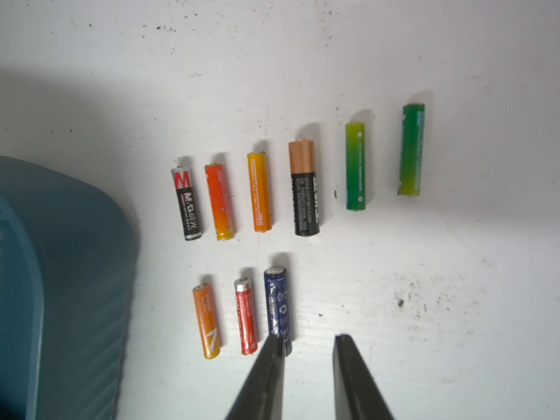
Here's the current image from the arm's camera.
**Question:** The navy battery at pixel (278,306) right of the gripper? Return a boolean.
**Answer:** false

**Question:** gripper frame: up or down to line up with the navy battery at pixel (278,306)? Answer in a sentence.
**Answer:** Move the gripper down.

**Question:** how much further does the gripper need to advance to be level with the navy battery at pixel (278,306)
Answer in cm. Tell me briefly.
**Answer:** Something like 5.1 cm.

